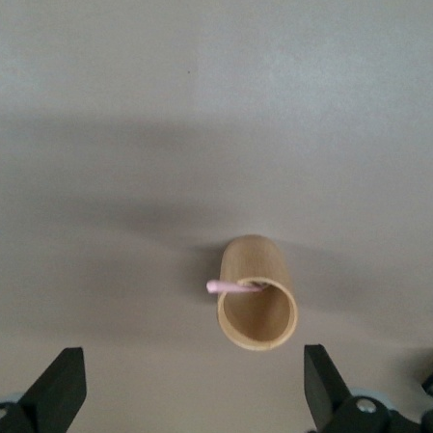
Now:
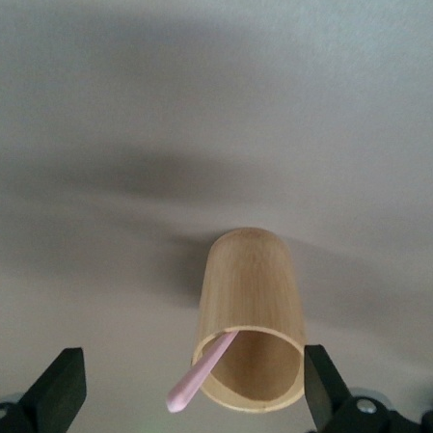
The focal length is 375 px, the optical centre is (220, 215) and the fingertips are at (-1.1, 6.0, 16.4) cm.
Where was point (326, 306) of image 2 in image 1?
[312, 292]
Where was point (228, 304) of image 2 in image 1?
[238, 273]
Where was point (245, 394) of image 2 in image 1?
[255, 338]
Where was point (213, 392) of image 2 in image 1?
[231, 335]
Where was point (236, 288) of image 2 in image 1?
[242, 262]
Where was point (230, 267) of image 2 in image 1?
[238, 255]
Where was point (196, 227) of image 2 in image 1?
[207, 239]
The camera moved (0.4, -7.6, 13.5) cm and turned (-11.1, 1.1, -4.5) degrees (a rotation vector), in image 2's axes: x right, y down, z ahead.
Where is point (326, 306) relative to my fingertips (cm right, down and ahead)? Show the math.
Match in image 1: (312, 292)
Lens distortion: small
Without the rotation = (312, 292) rotated by (11.1, -1.1, 4.5) degrees = (299, 225)
Parallax in y = 225 - 306 = -81 px
Pixels from centre = 225 - 215 = 10 px
Depth = (focal length · move down - pixels from centre · move ahead) / parallax = (375 · (-7.6) - 10 · 13.5) / (-81) = (-2850 - 135) / (-81) = -2985 / (-81) = 36.9 cm
Right of the camera = (x - centre x) · depth / focal length = (326 - 220) · 36.9 / 375 = 10.4 cm
Down from the camera = (y - centre y) · depth / focal length = (306 - 215) · 36.9 / 375 = 9.0 cm
Offset = (right, down, depth) - fingertips = (10.4, 9.0, 36.9) - (-1.1, 6.0, 16.4) = (11.5, 3.0, 20.5) cm
If I closed now, would that point be between the fingertips? no
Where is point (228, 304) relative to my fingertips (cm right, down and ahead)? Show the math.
Match in image 1: (238, 273)
Lens distortion: small
Without the rotation = (238, 273) rotated by (11.1, -1.1, 4.5) degrees = (229, 201)
Parallax in y = 201 - 304 = -103 px
Pixels from centre = 201 - 215 = -14 px
Depth = (focal length · move down - pixels from centre · move ahead) / parallax = (375 · (-7.6) - (-14) · 13.5) / (-103) = (-2850 - (-189)) / (-103) = -2661 / (-103) = 25.8 cm
Right of the camera = (x - centre x) · depth / focal length = (228 - 220) · 25.8 / 375 = 0.6 cm
Down from the camera = (y - centre y) · depth / focal length = (304 - 215) · 25.8 / 375 = 6.1 cm
Offset = (right, down, depth) - fingertips = (0.6, 6.1, 25.8) - (-1.1, 6.0, 16.4) = (1.7, 0.1, 9.4) cm
If I closed now, would that point be between the fingertips? no
